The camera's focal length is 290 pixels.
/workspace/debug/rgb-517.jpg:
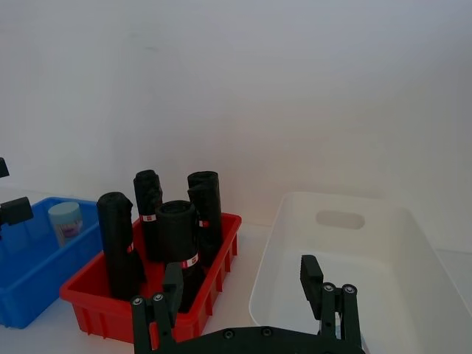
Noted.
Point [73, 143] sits 67.6 cm from the camera.
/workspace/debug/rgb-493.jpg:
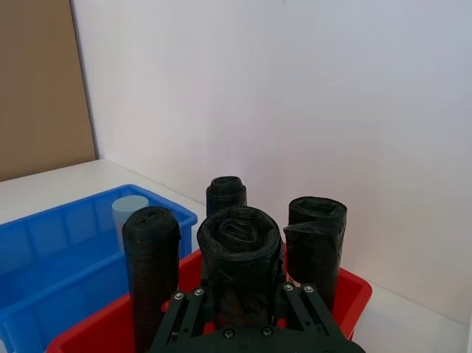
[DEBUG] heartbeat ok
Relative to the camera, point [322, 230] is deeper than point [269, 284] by 8.7 cm.
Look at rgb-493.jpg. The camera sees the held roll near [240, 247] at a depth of 13.9 cm.
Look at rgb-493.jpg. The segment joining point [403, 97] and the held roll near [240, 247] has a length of 26.7 cm.
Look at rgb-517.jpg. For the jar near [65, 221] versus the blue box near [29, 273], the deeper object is the jar.
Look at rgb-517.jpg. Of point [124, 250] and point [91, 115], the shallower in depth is point [124, 250].
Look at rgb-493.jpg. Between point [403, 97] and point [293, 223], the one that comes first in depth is point [293, 223].
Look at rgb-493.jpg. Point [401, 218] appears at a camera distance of 34.3 cm.
